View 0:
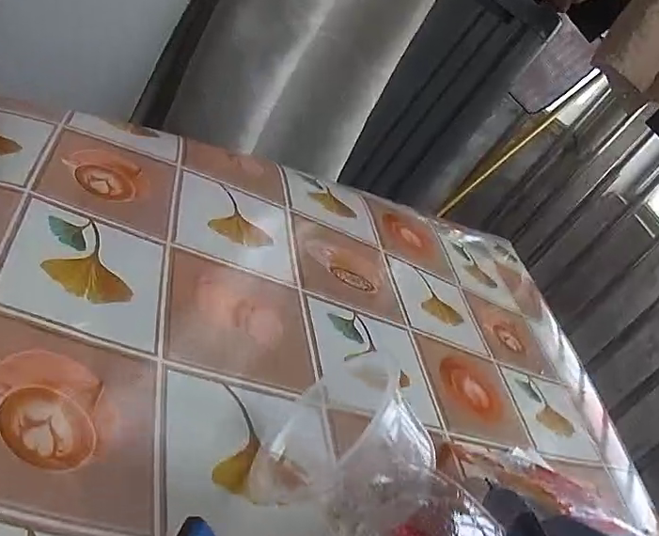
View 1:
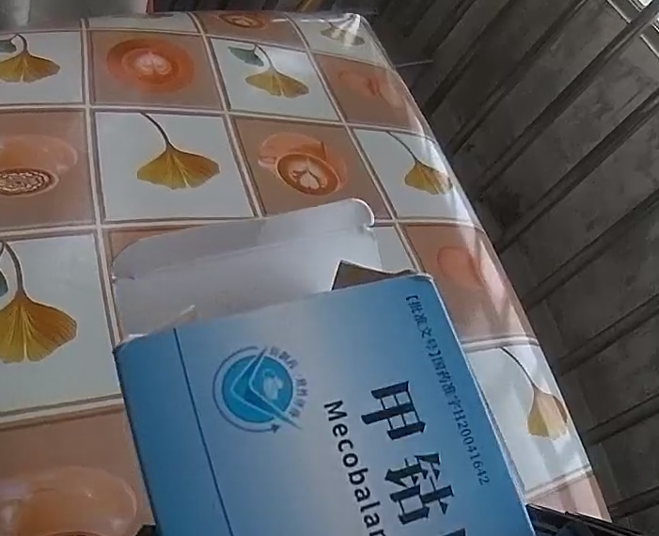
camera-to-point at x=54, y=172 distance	0.302m
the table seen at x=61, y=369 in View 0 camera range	0.244m
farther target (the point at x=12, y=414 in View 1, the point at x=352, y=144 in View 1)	the point at x=352, y=144 in View 1
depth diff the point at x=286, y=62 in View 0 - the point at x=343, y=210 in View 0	0.257m
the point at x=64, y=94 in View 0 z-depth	0.828m
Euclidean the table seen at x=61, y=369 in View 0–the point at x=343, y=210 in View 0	0.340m
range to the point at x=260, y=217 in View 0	0.450m
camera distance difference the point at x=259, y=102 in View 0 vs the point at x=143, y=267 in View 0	0.489m
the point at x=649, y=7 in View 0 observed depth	0.717m
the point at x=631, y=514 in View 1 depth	0.949m
